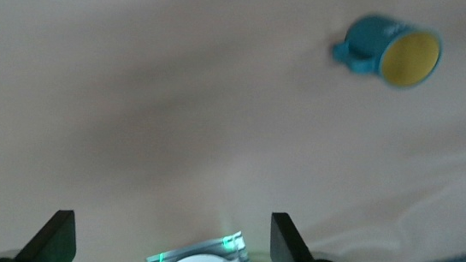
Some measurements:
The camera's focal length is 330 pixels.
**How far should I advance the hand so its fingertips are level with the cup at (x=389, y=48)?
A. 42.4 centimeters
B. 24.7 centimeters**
B

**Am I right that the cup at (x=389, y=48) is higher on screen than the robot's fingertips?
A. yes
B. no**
A

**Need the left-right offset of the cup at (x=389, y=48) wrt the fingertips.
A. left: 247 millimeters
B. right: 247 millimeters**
B

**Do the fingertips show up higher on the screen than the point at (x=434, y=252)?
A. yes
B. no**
A

